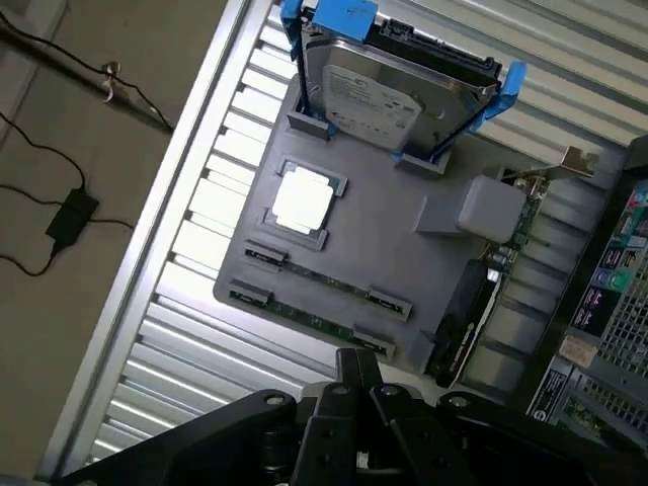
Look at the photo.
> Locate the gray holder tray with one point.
x=386, y=253
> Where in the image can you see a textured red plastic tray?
No textured red plastic tray in this image.
